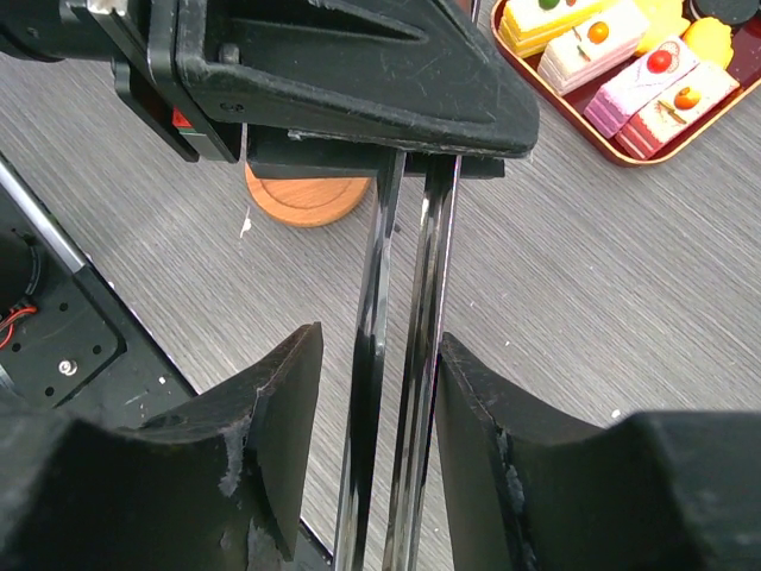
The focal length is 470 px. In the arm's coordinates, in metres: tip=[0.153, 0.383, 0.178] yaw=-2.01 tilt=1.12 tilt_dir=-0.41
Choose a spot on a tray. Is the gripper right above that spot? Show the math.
Tray: pixel (743, 68)
Spot straight below the gripper: (373, 341)
Error right in the picture ~ 0.253 m
Error up in the picture ~ 0.216 m
Picture right, in the arm's axes = (cos(yaw), sin(yaw)) = (cos(-2.01), sin(-2.01)) = (-0.425, -0.905)
Picture up, in the arm's axes = (-sin(yaw), cos(yaw)) = (0.905, -0.425)
Move = error right * picture right + error up * picture up = 0.253 * (-0.425, -0.905) + 0.216 * (0.905, -0.425) = (0.088, -0.321) m
Target = tip + move = (0.153, 0.383) + (0.088, -0.321) = (0.241, 0.062) m
Distance to move = sqrt(0.088**2 + (-0.321)**2) = 0.333 m
Lined up (within 0.02 m)? 0.333 >= 0.02, so no
